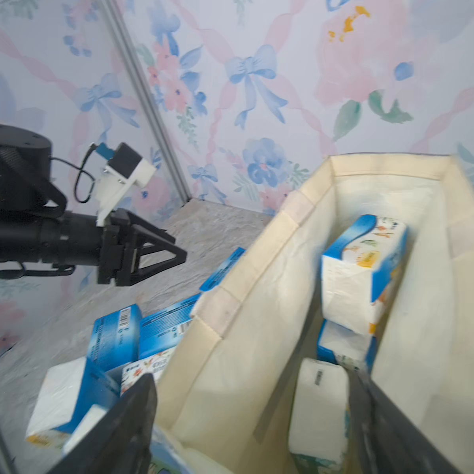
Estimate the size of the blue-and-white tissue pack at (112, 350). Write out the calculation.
True size: about 12.7 cm
Edge pixels: (111, 376), (115, 312)
Size in pixels = sqrt((115 - 111)^2 + (376 - 312)^2) = 64 px
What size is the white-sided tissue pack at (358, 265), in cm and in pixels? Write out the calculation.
True size: about 14.8 cm
Edge pixels: (338, 323), (376, 216)
Size in pixels = sqrt((376 - 338)^2 + (323 - 216)^2) = 114 px
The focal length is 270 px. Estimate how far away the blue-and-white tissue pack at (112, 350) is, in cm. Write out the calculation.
Depth = focal length * true size / size in pixels = 270 * 12.7 / 64 = 53.6 cm
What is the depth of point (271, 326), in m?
0.282
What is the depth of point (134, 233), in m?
0.303
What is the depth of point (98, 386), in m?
0.404
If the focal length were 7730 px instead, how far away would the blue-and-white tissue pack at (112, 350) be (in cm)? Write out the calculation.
Depth = focal length * true size / size in pixels = 7730 * 12.7 / 64 = 1533.9 cm
